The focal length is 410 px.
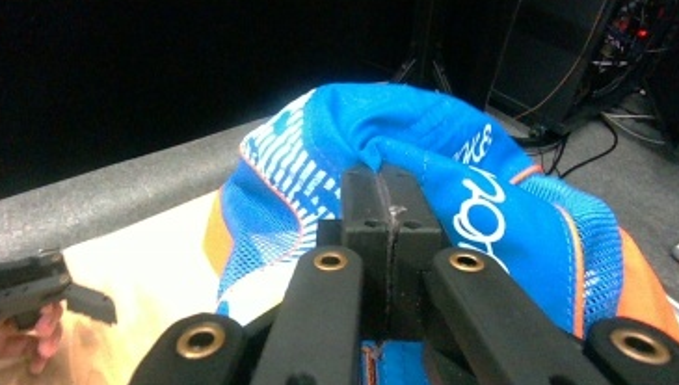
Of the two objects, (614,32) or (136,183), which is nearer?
(136,183)

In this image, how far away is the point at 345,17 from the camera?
1265mm

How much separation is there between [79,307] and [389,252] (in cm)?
30.9

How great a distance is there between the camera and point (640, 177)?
4.782 ft

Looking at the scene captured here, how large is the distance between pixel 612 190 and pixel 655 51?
62.9 cm

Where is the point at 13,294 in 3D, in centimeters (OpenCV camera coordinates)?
(-23.0, 7.2, 28.1)

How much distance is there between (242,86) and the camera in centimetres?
124.2

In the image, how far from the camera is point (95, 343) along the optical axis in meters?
0.37

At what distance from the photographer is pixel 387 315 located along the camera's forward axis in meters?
0.09

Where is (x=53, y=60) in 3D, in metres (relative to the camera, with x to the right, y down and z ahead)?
(-0.679, -0.313, 0.930)

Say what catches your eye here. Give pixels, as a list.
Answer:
- blue cap [462,209]

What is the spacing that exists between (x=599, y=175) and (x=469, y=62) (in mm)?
632

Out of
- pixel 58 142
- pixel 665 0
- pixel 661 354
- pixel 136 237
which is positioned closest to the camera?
pixel 661 354

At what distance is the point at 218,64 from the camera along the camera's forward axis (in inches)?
45.47

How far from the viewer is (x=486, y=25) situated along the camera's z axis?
1.44 meters

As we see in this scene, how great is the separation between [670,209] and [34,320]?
169.1 centimetres

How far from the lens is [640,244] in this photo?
123.9cm

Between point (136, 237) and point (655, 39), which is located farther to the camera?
point (655, 39)
